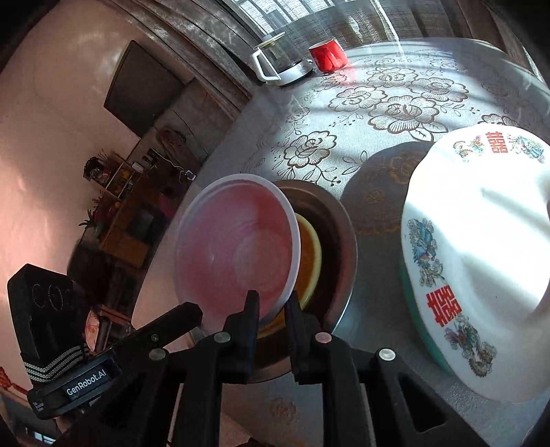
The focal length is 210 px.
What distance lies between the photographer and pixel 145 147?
6.166ft

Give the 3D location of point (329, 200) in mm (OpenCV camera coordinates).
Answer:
(44, -29, 150)

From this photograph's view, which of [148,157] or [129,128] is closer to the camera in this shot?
[129,128]

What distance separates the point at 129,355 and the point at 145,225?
2.90 meters

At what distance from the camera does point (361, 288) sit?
0.16m

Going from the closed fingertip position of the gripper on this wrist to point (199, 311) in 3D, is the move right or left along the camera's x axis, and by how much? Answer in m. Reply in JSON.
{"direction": "left", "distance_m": 0.052}

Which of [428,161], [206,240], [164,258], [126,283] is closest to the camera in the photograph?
[428,161]

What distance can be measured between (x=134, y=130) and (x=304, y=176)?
7.444ft

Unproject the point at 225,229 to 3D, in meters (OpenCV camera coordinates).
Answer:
(-0.039, -0.009, 0.183)

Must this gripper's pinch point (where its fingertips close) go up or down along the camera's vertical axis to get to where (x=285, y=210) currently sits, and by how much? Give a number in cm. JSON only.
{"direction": "up", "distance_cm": 5.4}

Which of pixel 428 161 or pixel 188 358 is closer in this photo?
pixel 188 358

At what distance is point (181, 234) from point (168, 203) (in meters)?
2.53

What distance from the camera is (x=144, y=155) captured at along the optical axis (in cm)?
203.6

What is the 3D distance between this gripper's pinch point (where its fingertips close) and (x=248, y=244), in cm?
6.3

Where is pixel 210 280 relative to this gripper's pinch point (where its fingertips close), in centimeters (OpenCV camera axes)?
(-5.4, -0.1, 4.9)

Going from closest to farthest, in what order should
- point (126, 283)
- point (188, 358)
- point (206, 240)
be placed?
point (188, 358), point (206, 240), point (126, 283)

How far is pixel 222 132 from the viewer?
1.47m

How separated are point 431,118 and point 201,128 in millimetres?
1693

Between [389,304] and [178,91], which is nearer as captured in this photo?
[389,304]

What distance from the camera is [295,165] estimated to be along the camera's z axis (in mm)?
291

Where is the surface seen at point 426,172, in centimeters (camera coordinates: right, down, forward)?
(11.4, -5.0, 11.8)

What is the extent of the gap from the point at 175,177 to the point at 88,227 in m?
1.44

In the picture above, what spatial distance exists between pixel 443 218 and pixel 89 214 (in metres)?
3.14

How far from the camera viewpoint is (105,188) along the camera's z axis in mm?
2179

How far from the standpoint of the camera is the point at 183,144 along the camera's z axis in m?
1.67

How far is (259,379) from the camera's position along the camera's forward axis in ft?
0.36

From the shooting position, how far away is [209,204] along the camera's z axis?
17.3 cm
